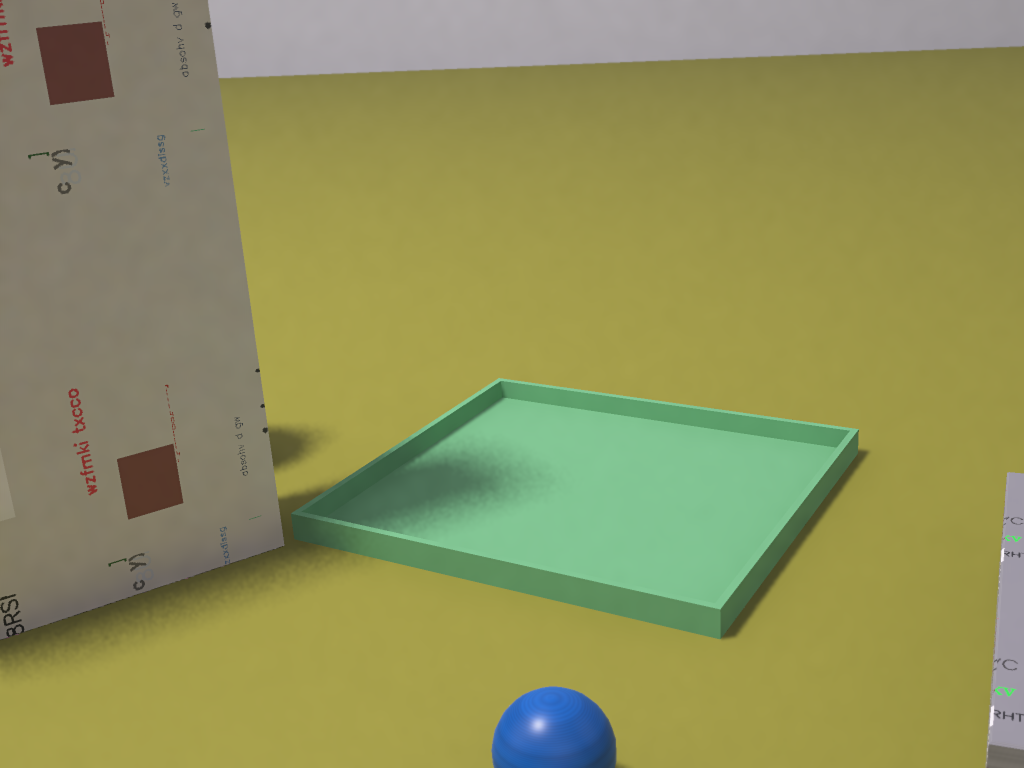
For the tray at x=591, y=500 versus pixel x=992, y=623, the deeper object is the tray at x=591, y=500.
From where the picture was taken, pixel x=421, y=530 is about 59.1 cm away.
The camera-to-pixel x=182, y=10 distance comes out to 50.1 cm.
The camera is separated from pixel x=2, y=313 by 49.3 cm.
